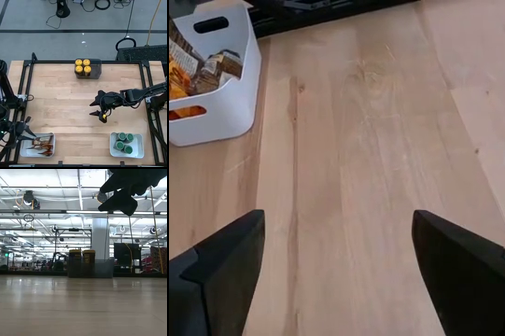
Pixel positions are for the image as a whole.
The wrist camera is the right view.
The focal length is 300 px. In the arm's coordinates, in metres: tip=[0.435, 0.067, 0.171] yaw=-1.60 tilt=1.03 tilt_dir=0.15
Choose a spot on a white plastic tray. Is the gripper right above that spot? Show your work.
White plastic tray: pixel (212, 117)
Going straight down, the gripper lands at: (385, 318)
Error right in the image: about -0.166 m
Error up in the image: about 0.212 m
Image right, in the arm's axes = (cos(yaw), sin(yaw)) = (cos(-1.60), sin(-1.60)) = (-0.029, -1.000)
Image up, in the arm's axes = (-sin(yaw), cos(yaw)) = (1.000, -0.029)
Move = error right * image right + error up * image up = -0.166 * (-0.029, -1.000) + 0.212 * (1.000, -0.029) = (0.217, 0.160) m
Target = tip + move = (0.435, 0.067) + (0.217, 0.160) = (0.652, 0.227) m
Length of the move = sqrt(0.217^2 + 0.160^2) = 0.270 m
Lined up (within 0.02 m)? 0.270 >= 0.02, so no
